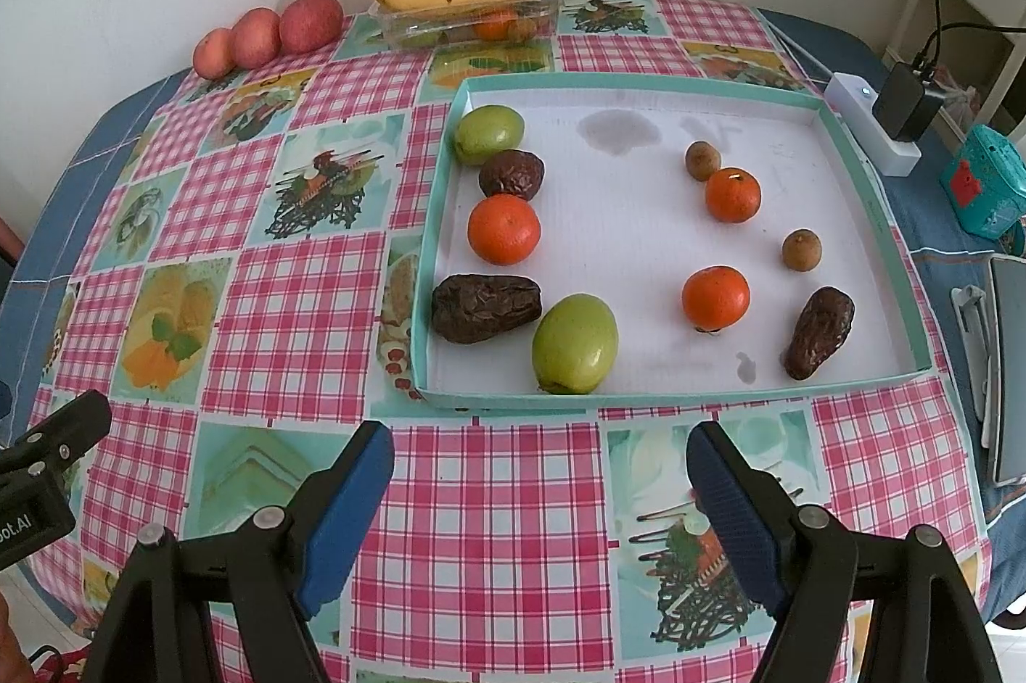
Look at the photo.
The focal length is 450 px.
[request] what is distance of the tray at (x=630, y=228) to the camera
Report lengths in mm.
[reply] ~260 mm
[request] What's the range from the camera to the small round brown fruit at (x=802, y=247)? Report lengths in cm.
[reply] ~22.7 cm
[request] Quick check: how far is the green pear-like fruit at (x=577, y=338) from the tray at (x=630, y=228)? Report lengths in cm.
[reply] ~9.7 cm
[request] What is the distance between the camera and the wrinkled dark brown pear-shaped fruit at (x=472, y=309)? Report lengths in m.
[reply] ~0.209 m
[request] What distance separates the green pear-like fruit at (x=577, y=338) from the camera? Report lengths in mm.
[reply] ~196 mm
